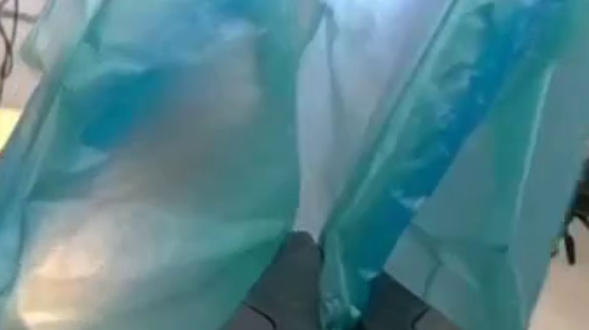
**Question:** So how far away from us is pixel (11, 114) in this picture?
**Answer:** approx. 73.1 centimetres

**Question:** So how far away from us is pixel (385, 315) in this picture?
**Answer:** approx. 7.3 centimetres

**Question:** So how far away from us is pixel (465, 304) in this picture?
**Answer:** approx. 10.9 centimetres

**Question:** So how far away from us is pixel (284, 315) in this picture?
**Answer:** approx. 7.1 centimetres

**Question:** So how far away from us is pixel (359, 248) in this picture?
**Answer:** approx. 8.9 centimetres

**Question:** So how far is pixel (11, 114) from pixel (465, 304)?
**Answer:** approx. 75.0 centimetres

